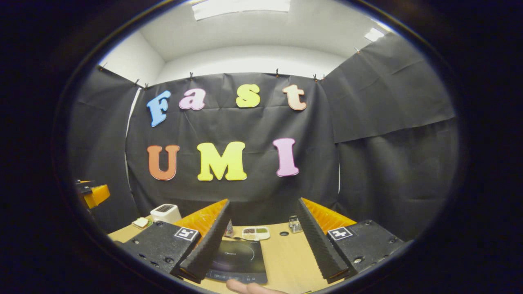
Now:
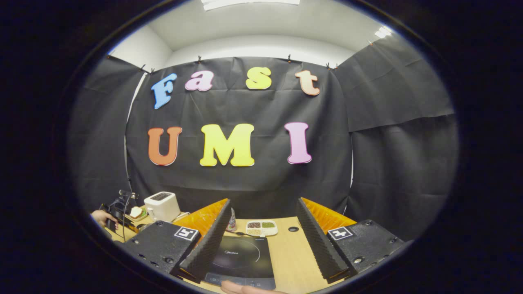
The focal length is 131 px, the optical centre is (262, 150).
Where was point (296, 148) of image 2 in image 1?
[284, 163]
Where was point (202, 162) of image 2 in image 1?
[199, 177]
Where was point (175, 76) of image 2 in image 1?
[169, 94]
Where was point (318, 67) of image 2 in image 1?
[306, 80]
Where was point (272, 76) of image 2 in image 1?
[261, 93]
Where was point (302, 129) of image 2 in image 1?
[289, 144]
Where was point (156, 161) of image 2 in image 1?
[157, 176]
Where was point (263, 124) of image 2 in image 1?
[253, 141]
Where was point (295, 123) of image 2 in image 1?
[283, 139]
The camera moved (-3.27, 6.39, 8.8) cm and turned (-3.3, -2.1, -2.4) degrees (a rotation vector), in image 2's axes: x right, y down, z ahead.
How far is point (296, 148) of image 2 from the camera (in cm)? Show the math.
Match in image 1: (284, 163)
Lens distortion: small
Without the rotation = (284, 163) rotated by (3.3, 2.1, 2.4) degrees = (288, 156)
Parallax in x = 288 - 296 = -8 px, too small to triangulate
Depth by eye ≈ 81.8 cm
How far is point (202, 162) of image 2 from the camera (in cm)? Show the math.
Match in image 1: (199, 177)
Lens distortion: too large to triangulate
Depth by eye ≈ 80.1 cm
